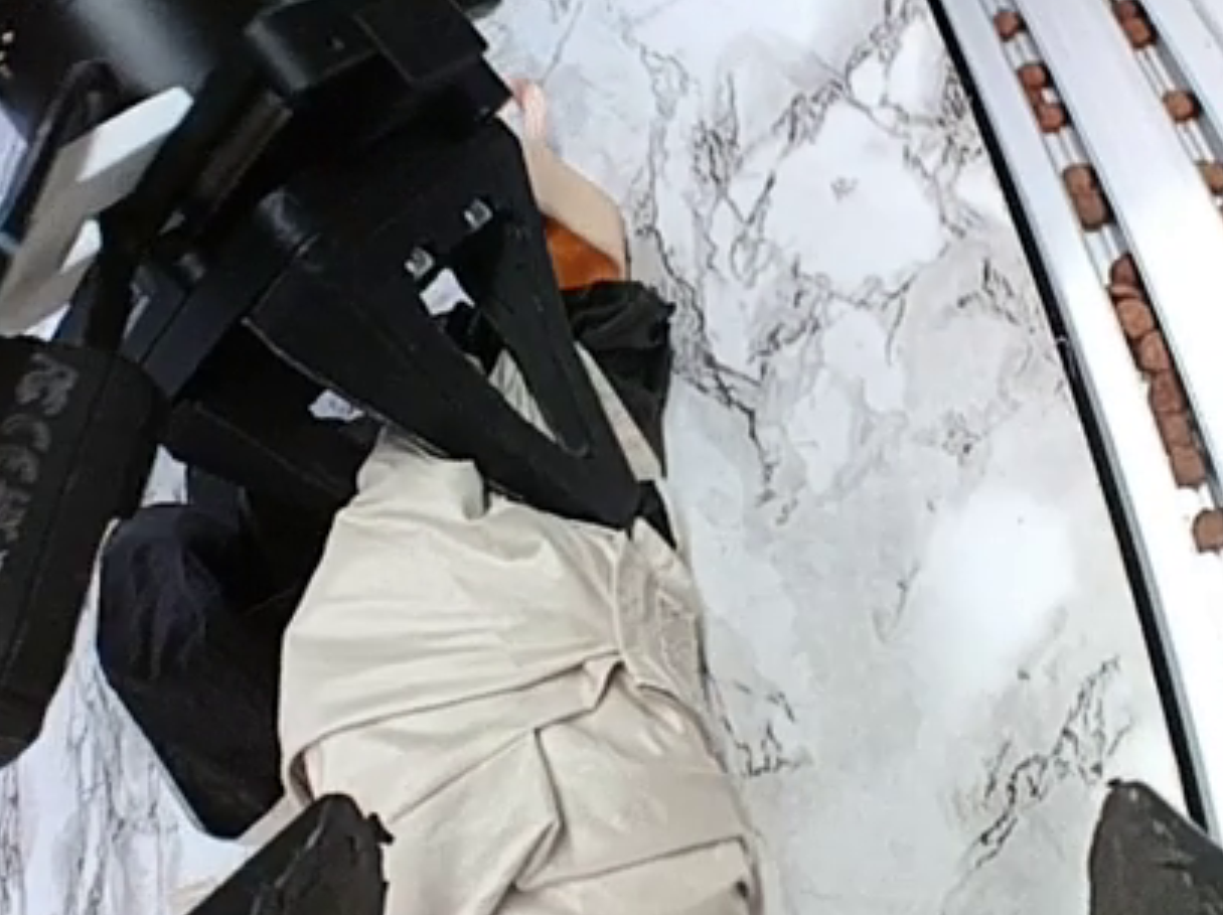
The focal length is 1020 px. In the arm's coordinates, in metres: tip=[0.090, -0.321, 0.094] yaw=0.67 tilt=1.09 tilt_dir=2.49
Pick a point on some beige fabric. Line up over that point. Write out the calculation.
Beige fabric: at (493, 680)
Spot straight below the gripper: (950, 878)
Error right in the image ~ -0.048 m
Error up in the image ~ 0.028 m
Image right, in the arm's axes = (cos(yaw), sin(yaw)) = (cos(0.67), sin(0.67)) = (0.784, 0.621)
Image up, in the arm's axes = (-sin(yaw), cos(yaw)) = (-0.621, 0.784)
Move = error right * image right + error up * image up = -0.048 * (0.784, 0.621) + 0.028 * (-0.621, 0.784) = (-0.055, -0.008) m
New position = tip + move = (0.090, -0.321) + (-0.055, -0.008) = (0.035, -0.329) m
Distance to move = sqrt((-0.055)**2 + (-0.008)**2) = 0.056 m
Lined up to begin with (within 0.02 m)? 0.056 >= 0.02, so no
